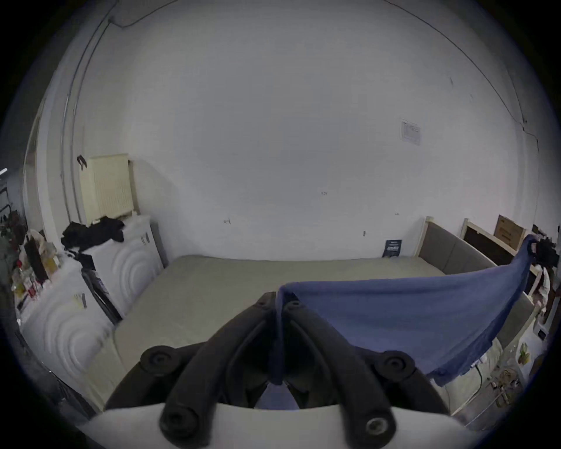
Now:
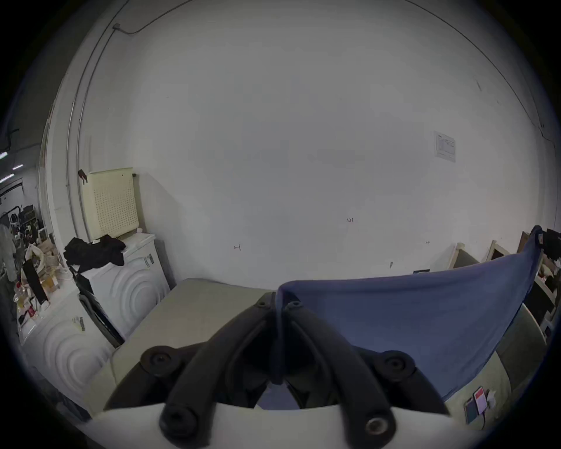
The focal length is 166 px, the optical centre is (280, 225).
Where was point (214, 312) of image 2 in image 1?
[208, 277]
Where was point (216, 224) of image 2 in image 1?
[208, 202]
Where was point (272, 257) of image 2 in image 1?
[256, 228]
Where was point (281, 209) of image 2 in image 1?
[263, 187]
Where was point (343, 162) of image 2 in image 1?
[313, 150]
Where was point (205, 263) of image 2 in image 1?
[197, 239]
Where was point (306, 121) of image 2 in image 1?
[284, 117]
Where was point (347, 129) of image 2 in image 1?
[317, 123]
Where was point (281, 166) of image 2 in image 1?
[263, 153]
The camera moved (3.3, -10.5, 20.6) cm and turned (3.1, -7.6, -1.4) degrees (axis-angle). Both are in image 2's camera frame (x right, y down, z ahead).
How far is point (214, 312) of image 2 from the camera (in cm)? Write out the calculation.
Same point in image 1: (208, 277)
Lens distortion: too large to triangulate
Estimated depth ≈ 80.9 cm
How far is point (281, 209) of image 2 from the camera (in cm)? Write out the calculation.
Same point in image 1: (263, 187)
Lens distortion: small
Without the rotation = (263, 187) rotated by (-3.1, 7.6, 1.4) degrees = (286, 196)
Parallax in y = 196 − 209 = -13 px
Pixels from centre = 196 − 225 = -29 px
Depth = (focal length × move down − pixels from centre × move ahead) ÷ parallax = (166 × (-10.5) − (-29) × 20.6) ÷ (-13) = (-1743 − (-597.4)) ÷ (-13) = -1145.6 ÷ (-13) = 88.1 cm
